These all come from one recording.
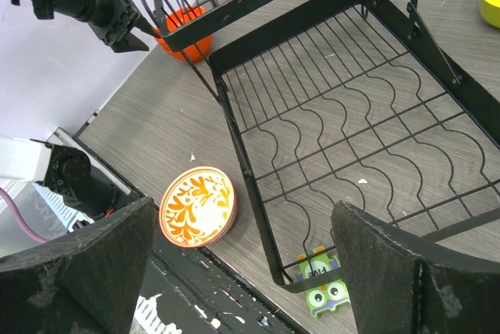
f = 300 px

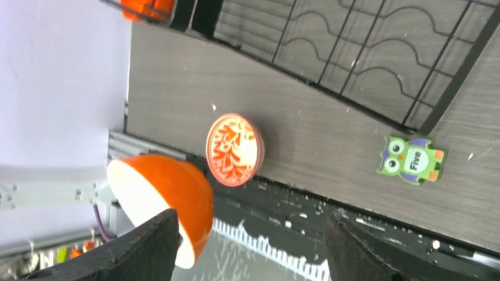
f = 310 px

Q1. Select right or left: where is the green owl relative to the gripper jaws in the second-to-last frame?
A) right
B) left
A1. A

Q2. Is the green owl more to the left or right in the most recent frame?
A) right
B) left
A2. A

